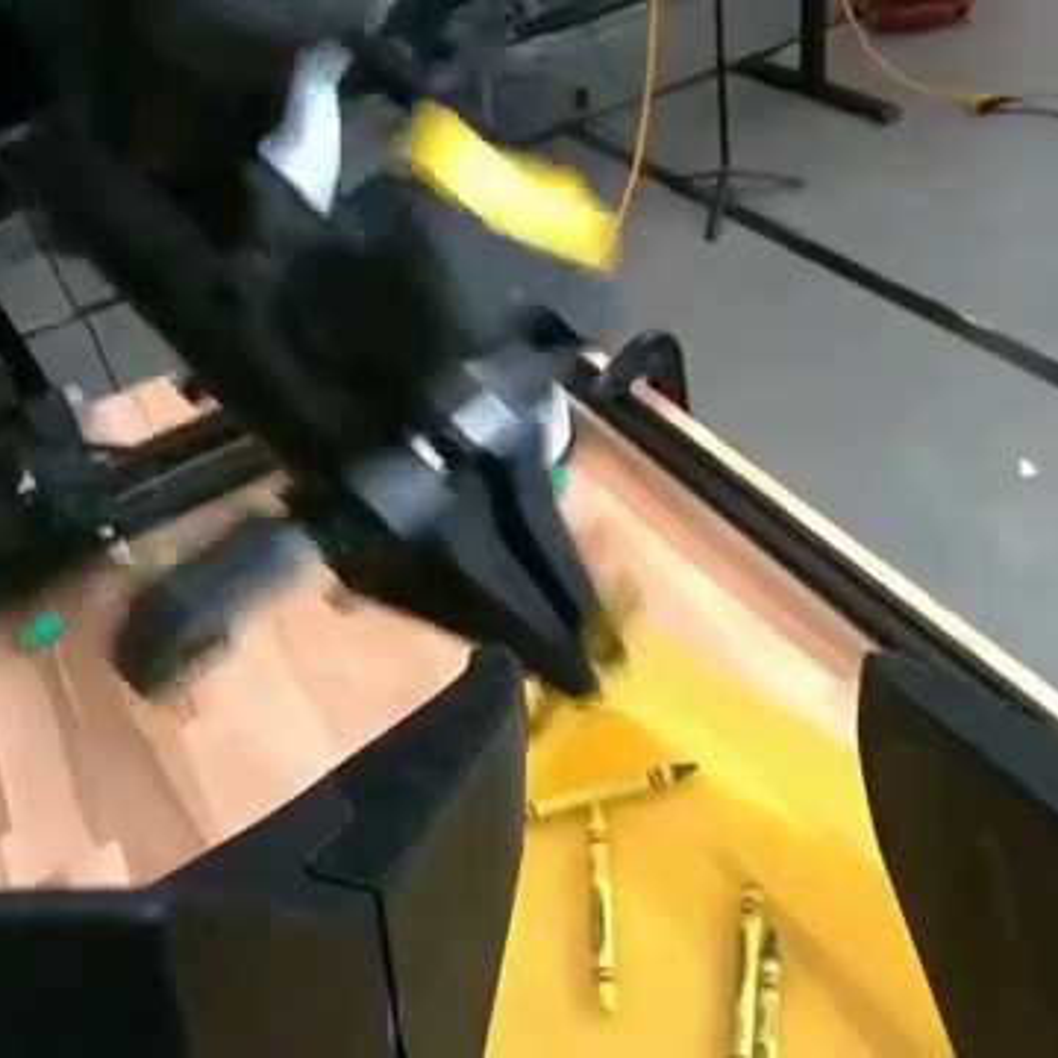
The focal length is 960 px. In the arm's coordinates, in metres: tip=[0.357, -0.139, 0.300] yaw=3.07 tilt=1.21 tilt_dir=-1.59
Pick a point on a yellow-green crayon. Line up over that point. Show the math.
Yellow-green crayon: at (662, 777)
Where the gripper would land: below the picture
Error right in the picture ≈ -0.029 m
Error up in the picture ≈ 0.186 m
Picture right, in the arm's axes = (cos(yaw), sin(yaw)) = (cos(3.07), sin(3.07)) = (-0.997, 0.072)
Picture up, in the arm's axes = (-sin(yaw), cos(yaw)) = (-0.072, -0.997)
Move = error right · picture right + error up · picture up = -0.029 · (-0.997, 0.072) + 0.186 · (-0.072, -0.997) = (0.016, -0.188) m
Goal = tip + move = (0.357, -0.139) + (0.016, -0.188) = (0.373, -0.327) m
Length of the move = √(0.016² + (-0.188)²) = 0.189 m
Lined up before moving (within 0.02 m)? 0.189 ≥ 0.02, so no
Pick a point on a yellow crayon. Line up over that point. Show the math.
Yellow crayon: at (595, 812)
Where the gripper would land: below the picture
Error right in the picture ≈ -0.062 m
Error up in the picture ≈ 0.173 m
Picture right, in the arm's axes = (cos(yaw), sin(yaw)) = (cos(3.07), sin(3.07)) = (-0.997, 0.072)
Picture up, in the arm's axes = (-sin(yaw), cos(yaw)) = (-0.072, -0.997)
Move = error right · picture right + error up · picture up = -0.062 · (-0.997, 0.072) + 0.173 · (-0.072, -0.997) = (0.049, -0.177) m
Goal = tip + move = (0.357, -0.139) + (0.049, -0.177) = (0.406, -0.316) m
Length of the move = √(0.049² + (-0.177)²) = 0.184 m
Lined up before moving (within 0.02 m)? 0.184 ≥ 0.02, so no
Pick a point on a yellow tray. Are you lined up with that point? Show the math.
Yellow tray: at (759, 821)
Where the gripper would land: below the picture
Error right in the picture ≈ 0.013 m
Error up in the picture ≈ 0.165 m
Picture right, in the arm's axes = (cos(yaw), sin(yaw)) = (cos(3.07), sin(3.07)) = (-0.997, 0.072)
Picture up, in the arm's axes = (-sin(yaw), cos(yaw)) = (-0.072, -0.997)
Move = error right · picture right + error up · picture up = 0.013 · (-0.997, 0.072) + 0.165 · (-0.072, -0.997) = (-0.025, -0.164) m
Goal = tip + move = (0.357, -0.139) + (-0.025, -0.164) = (0.332, -0.303) m
Length of the move = √((-0.025)² + (-0.164)²) = 0.166 m
Lined up (within 0.02 m)? 0.166 ≥ 0.02, so no
